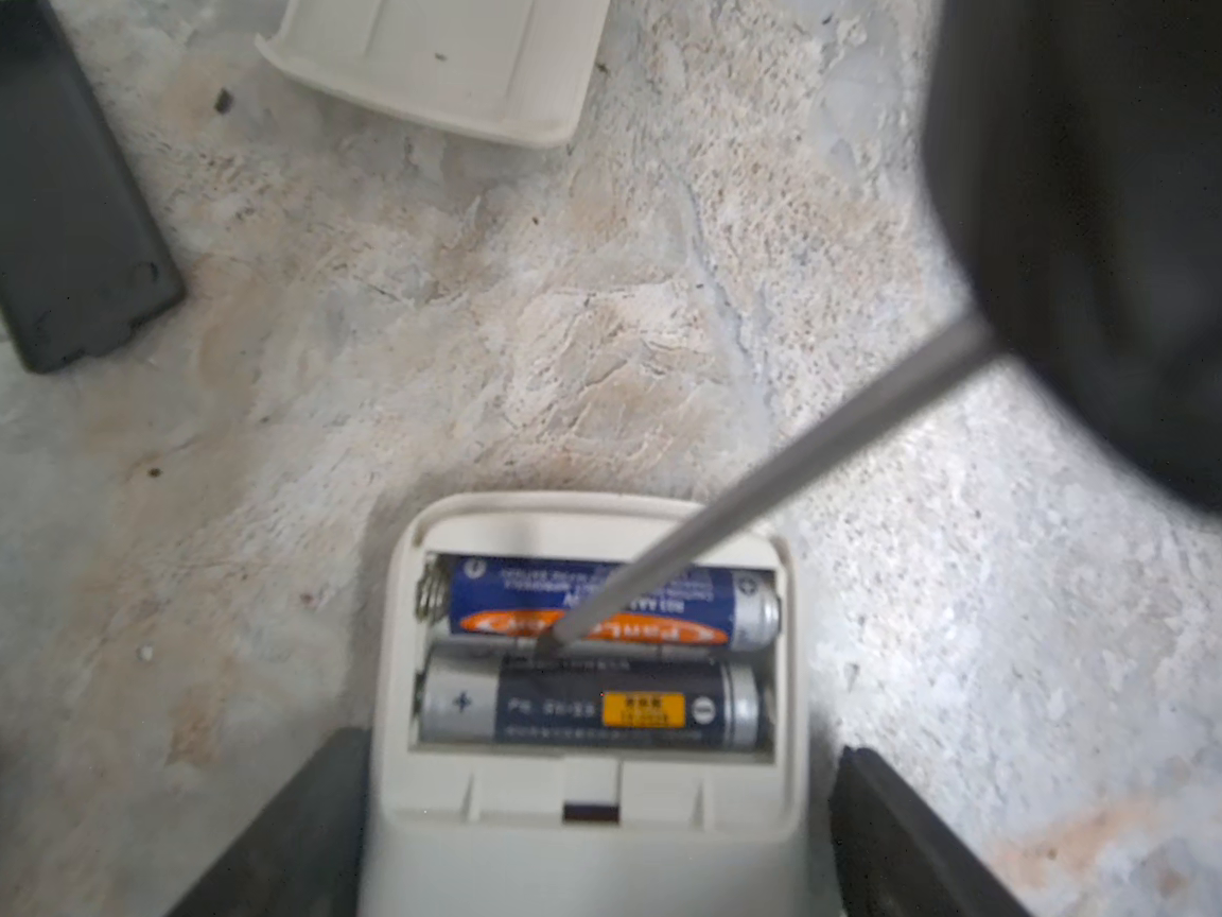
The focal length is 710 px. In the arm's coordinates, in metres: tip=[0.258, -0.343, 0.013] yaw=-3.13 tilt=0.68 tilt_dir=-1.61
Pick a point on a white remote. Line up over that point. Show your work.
White remote: pixel (571, 797)
Going straight down, the gripper lands at: (601, 767)
Offset right in the picture: about -0.004 m
Offset up in the picture: about 0.000 m
Picture right, in the arm's axes = (cos(yaw), sin(yaw)) = (cos(-3.13), sin(-3.13)) = (-1.000, -0.012)
Picture up, in the arm's axes = (-sin(yaw), cos(yaw)) = (0.012, -1.000)
Move = offset right * picture right + offset up * picture up = -0.004 * (-1.000, -0.012) + 0.000 * (0.012, -1.000) = (0.004, 0.000) m
Target = tip + move = (0.258, -0.343) + (0.004, 0.000) = (0.262, -0.343) m
Length of the move = sqrt(0.004^2 + 0.000^2) = 0.004 m
Lined up already (within 0.02 m)? 0.004 < 0.02, so yes
